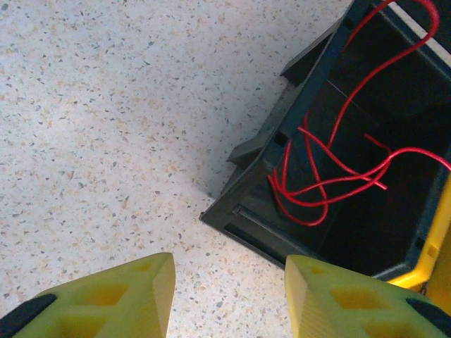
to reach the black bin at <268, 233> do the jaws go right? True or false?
true

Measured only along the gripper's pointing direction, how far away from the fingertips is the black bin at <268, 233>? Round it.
0.07 metres

